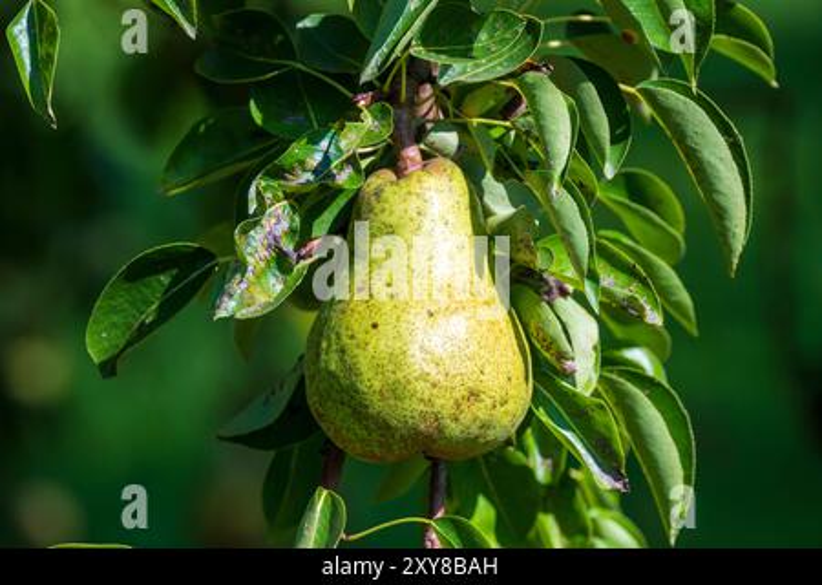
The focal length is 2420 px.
The depth of the surface at (472, 333) is 82cm.
The camera sees the green leaf at pixel (707, 158) at a depth of 84cm.
From the viewpoint of this photo, the pear stem at pixel (411, 112) is 86cm away.
The distance from the camera to the pear at pixel (415, 335) is 81cm.
The distance between the lens and the surface at (298, 253) is 83cm.
